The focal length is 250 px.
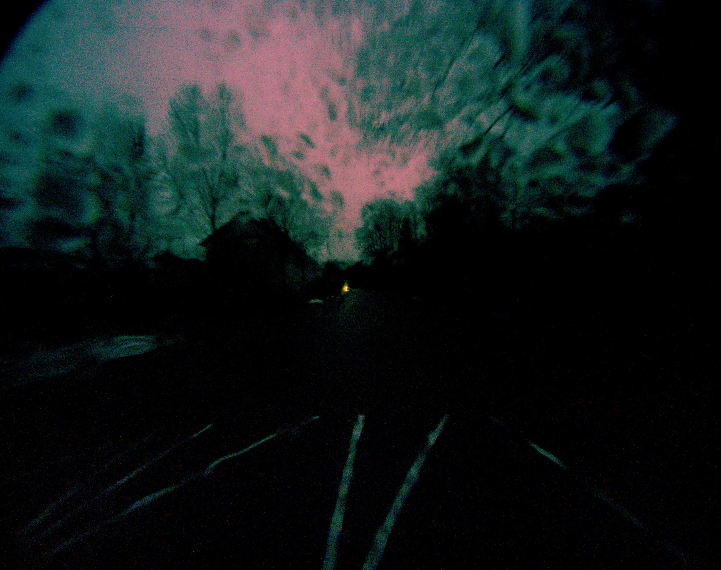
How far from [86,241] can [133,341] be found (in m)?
21.3

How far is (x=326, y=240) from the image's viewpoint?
2161cm

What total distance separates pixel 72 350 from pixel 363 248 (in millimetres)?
52140

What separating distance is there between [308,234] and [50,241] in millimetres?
20942

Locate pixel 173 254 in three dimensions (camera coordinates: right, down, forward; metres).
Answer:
(-17.04, -2.98, 22.93)

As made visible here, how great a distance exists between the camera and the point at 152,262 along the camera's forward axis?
20019 mm

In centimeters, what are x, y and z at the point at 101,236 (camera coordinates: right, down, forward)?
(-2222, -442, 2164)

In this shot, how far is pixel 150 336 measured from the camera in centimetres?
922

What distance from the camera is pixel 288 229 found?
19054mm

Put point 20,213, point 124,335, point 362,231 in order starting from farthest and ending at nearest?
point 362,231
point 20,213
point 124,335

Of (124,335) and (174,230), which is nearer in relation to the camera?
(124,335)

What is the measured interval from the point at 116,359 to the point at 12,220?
83.3 feet

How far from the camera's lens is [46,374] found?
15.8ft

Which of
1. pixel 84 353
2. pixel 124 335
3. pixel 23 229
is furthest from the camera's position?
pixel 23 229

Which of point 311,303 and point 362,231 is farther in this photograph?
point 362,231

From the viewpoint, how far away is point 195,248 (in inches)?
967

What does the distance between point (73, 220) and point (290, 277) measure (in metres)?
17.6

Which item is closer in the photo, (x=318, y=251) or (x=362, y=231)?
(x=318, y=251)

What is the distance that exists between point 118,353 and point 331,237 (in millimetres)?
16013

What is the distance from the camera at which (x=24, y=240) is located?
58.4 ft

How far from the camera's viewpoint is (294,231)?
22265 millimetres

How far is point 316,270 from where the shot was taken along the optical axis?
4247cm

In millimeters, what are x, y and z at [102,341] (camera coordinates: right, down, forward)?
(-8435, 1735, 8242)
